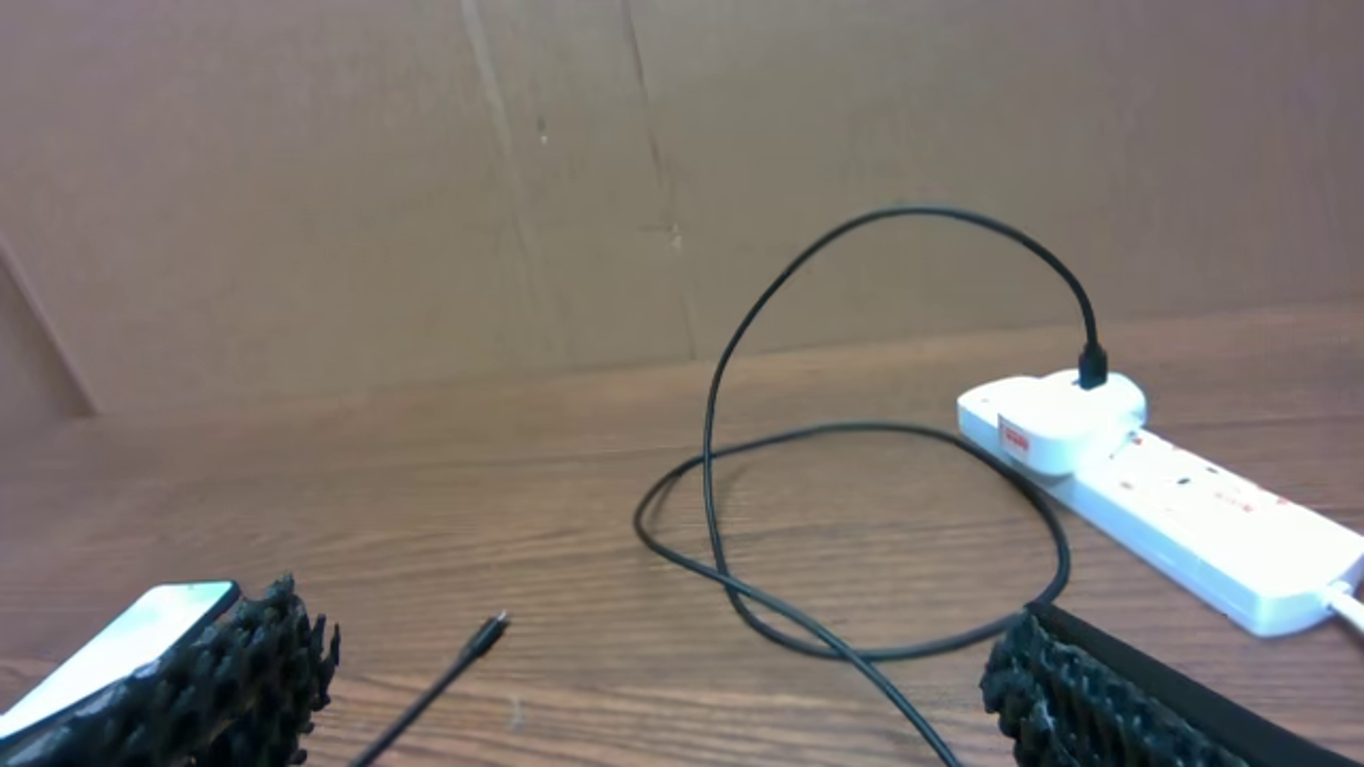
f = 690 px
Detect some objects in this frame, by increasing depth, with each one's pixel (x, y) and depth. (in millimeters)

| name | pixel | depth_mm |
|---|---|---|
| white power strip | [1264, 561] | 285 |
| white charger plug | [1051, 427] | 356 |
| black charging cable | [491, 631] | 371 |
| white smartphone | [167, 614] | 443 |

